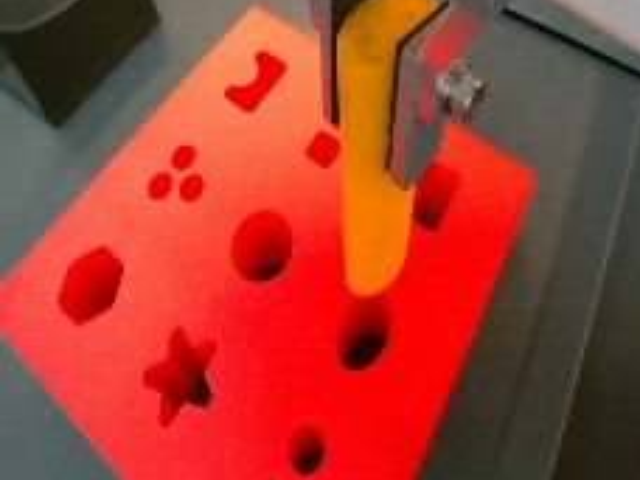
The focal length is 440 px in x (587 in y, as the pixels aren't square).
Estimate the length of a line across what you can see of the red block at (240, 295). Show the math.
Physical size ≈ 22.6 cm
Edges: (80, 200), (440, 414)
Apparent size = √((440 − 80)² + (414 − 200)²) = 419 px
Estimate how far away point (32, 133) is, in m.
0.356
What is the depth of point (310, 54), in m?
0.312
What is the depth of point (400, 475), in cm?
19.8
